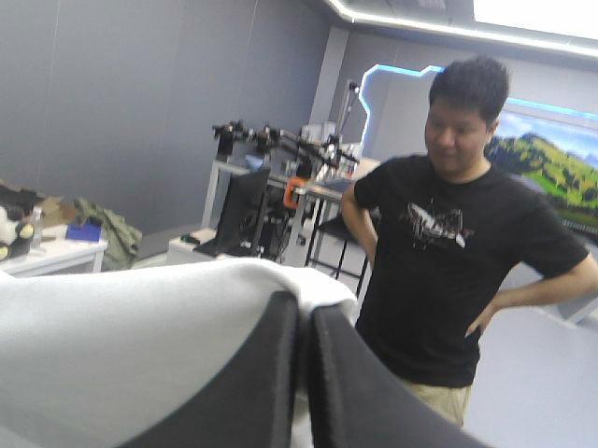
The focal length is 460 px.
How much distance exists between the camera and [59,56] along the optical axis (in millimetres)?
2840

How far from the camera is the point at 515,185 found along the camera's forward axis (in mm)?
1070

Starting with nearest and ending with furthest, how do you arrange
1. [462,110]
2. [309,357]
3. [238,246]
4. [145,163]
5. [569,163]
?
[309,357], [462,110], [238,246], [145,163], [569,163]

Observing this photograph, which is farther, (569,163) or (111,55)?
(569,163)

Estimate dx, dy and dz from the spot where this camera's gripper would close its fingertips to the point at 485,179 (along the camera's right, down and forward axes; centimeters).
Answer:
(43.4, -8.5, 95.6)

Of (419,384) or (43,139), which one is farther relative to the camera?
(43,139)

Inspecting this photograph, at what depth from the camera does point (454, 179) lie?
1.09 meters

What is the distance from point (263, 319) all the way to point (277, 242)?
3.48m

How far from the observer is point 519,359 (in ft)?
11.27

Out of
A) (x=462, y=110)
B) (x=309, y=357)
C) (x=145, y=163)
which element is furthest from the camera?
(x=145, y=163)

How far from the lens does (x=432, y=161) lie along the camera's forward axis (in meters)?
1.10

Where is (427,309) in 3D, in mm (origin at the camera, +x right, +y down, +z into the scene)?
(327, 270, 1167)

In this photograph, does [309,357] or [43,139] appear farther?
[43,139]

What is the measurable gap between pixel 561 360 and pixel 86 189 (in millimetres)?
3777

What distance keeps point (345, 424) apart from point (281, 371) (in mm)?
19

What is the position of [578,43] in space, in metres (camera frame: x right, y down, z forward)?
(3.518, -1.993, 5.829)

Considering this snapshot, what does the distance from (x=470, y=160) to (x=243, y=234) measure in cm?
200.1

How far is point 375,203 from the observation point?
130.2cm

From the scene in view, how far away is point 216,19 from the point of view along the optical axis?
4.15 m

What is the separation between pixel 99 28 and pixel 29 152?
36.56 inches

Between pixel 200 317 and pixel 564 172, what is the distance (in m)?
6.84

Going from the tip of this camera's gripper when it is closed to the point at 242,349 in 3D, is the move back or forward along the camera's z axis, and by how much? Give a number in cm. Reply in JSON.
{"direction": "back", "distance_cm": 3.3}

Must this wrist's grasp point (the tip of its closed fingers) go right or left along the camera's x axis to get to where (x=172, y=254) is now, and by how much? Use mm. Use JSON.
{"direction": "left", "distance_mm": 715}

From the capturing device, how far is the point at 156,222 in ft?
13.52

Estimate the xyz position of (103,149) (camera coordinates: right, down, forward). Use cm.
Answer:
(-140.1, -37.9, 334.6)

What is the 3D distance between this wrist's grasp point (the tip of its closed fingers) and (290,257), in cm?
344.7

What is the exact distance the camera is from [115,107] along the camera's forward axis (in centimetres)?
334.1
